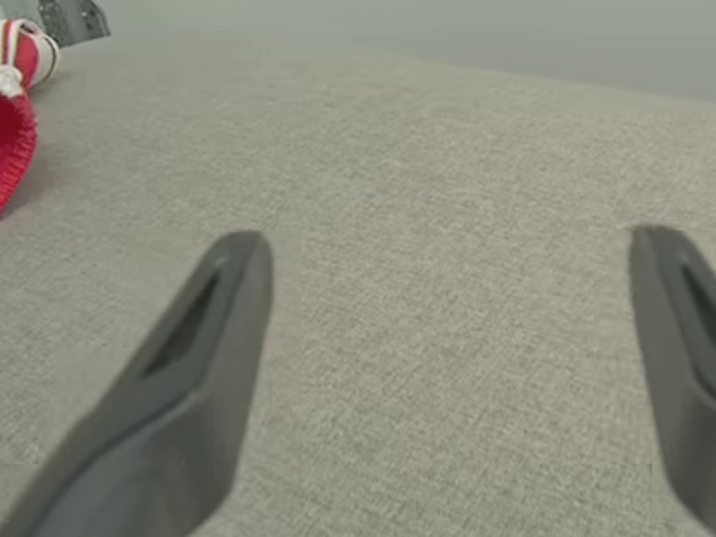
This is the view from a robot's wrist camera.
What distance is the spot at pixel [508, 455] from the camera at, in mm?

244 millimetres

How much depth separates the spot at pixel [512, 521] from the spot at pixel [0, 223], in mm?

169 millimetres

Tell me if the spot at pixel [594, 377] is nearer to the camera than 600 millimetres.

yes

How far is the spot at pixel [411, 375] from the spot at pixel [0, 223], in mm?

215 millimetres

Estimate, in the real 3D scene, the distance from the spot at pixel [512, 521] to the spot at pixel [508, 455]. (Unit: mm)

20 millimetres

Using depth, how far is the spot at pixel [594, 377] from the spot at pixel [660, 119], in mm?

182 millimetres

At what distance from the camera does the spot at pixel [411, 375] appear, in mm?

275 millimetres

